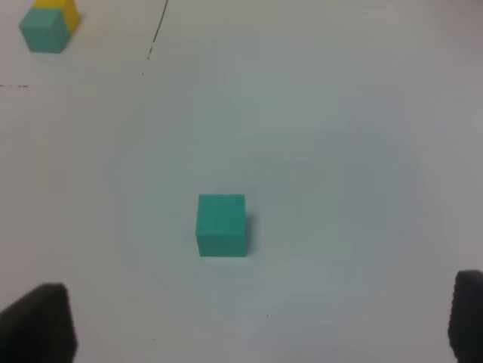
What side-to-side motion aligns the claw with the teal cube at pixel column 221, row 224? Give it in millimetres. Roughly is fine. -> left 13
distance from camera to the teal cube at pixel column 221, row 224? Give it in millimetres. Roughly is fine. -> 378
